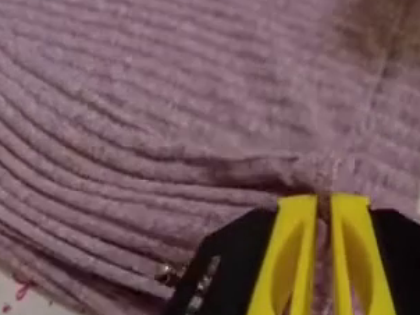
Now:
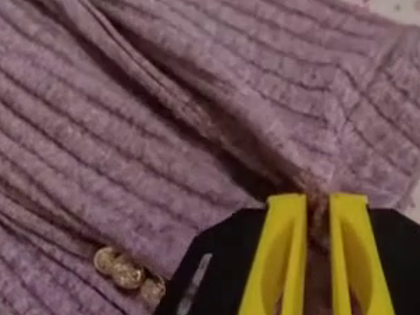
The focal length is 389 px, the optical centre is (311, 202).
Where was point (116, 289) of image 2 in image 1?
out of view
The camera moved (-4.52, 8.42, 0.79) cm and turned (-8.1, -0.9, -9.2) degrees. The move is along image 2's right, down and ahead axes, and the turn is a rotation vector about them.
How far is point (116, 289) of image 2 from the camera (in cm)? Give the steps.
In image 1: out of view, so can't triangulate
Estimated depth: about 20.2 cm
